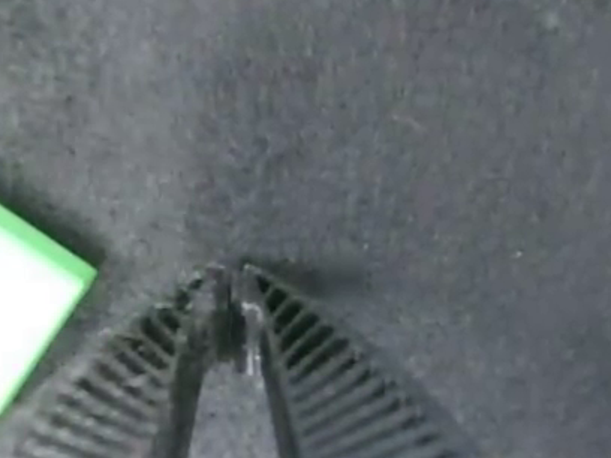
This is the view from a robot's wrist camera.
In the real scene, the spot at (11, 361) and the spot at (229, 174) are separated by 5.1cm, point to point.
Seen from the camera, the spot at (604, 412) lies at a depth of 12.8cm.
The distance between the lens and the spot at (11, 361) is 12.1cm.
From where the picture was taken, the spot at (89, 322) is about 12.8cm away.
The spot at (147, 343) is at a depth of 10.2cm.
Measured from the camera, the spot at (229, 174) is 11.9cm away.
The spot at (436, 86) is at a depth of 11.5cm.
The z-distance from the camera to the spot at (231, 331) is 11.8cm.
